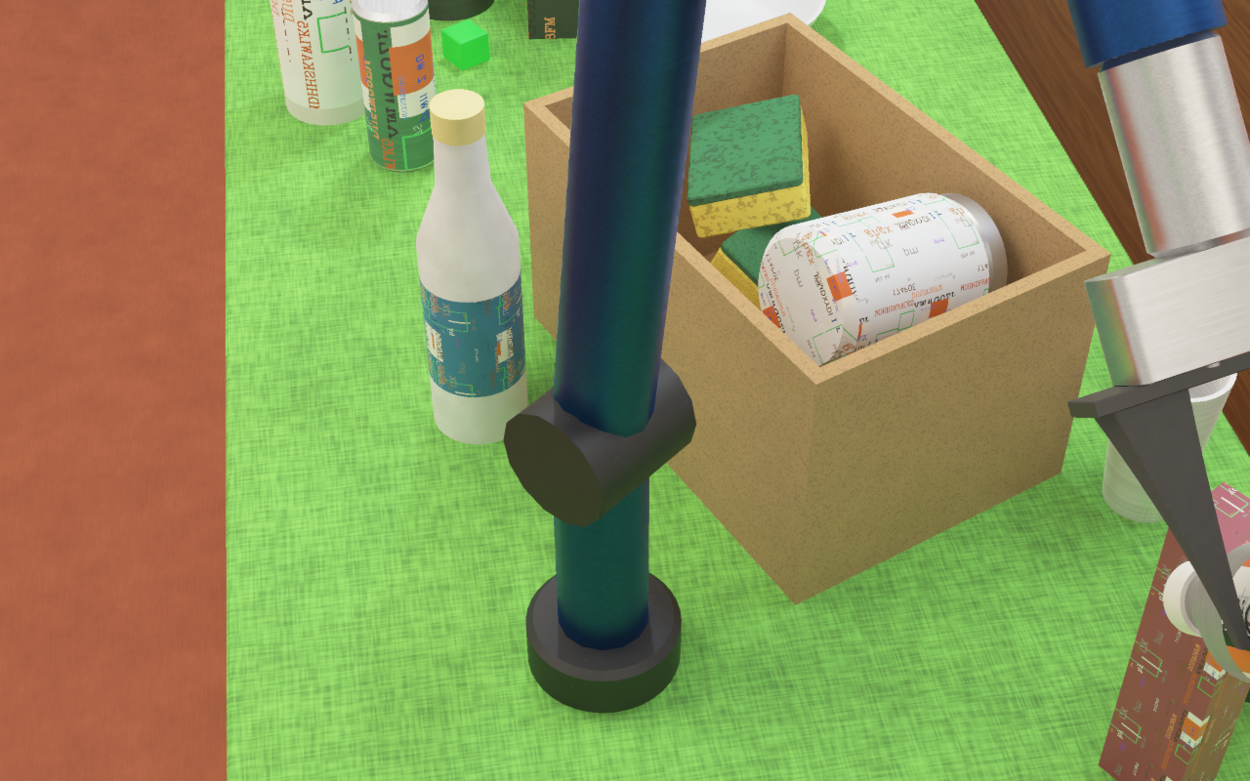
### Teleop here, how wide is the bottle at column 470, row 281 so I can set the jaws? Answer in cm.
5.8 cm.

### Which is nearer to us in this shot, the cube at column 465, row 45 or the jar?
The jar.

